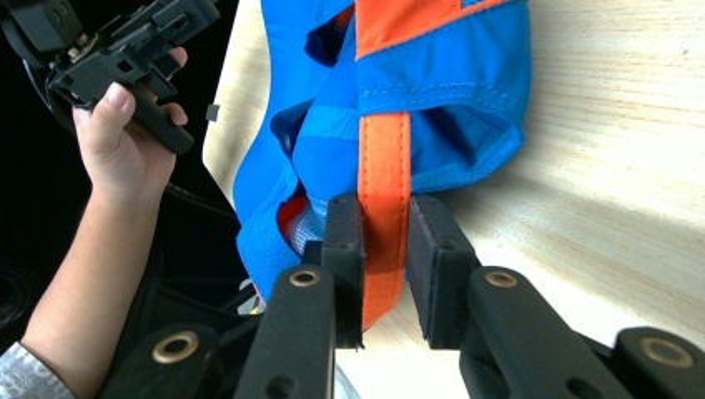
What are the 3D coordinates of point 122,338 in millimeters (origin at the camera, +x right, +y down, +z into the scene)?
(-263, 159, 410)

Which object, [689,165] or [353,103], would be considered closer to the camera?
[689,165]

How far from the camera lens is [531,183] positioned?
0.119m

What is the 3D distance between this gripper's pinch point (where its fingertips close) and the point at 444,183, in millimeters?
26

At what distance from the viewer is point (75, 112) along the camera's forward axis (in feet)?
0.913

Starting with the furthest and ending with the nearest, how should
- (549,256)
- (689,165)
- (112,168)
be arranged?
(112,168) > (549,256) > (689,165)

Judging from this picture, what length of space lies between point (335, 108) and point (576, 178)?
0.089 m

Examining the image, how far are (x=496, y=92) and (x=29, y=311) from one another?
147.7 cm

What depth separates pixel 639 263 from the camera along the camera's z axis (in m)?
0.093

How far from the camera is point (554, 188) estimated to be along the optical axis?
0.370 ft

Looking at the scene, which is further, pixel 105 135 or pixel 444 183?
pixel 105 135

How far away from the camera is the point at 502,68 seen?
0.093 metres

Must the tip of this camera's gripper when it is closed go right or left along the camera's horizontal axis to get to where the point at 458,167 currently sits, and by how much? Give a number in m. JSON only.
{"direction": "right", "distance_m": 0.026}

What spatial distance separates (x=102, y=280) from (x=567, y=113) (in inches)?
16.18

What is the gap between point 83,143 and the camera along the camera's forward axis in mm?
283

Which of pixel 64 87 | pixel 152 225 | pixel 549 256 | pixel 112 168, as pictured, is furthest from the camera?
pixel 152 225

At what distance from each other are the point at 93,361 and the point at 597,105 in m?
0.487

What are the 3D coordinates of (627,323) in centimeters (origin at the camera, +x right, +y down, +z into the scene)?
(7.2, 3.2, 9.3)

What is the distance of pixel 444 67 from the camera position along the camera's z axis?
0.097 m

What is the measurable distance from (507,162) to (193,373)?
115 millimetres

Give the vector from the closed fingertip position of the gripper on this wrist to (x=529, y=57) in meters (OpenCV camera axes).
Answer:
(0.048, -0.052, 0.002)

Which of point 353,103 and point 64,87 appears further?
point 64,87

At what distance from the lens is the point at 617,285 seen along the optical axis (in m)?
0.096

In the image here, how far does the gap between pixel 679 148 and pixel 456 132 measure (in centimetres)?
5.6

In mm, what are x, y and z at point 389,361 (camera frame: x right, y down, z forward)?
(17, 72, 159)

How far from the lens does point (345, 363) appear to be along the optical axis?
0.602 ft

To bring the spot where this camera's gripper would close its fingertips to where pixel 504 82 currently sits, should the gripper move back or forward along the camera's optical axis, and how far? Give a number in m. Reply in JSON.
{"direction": "back", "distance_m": 0.021}
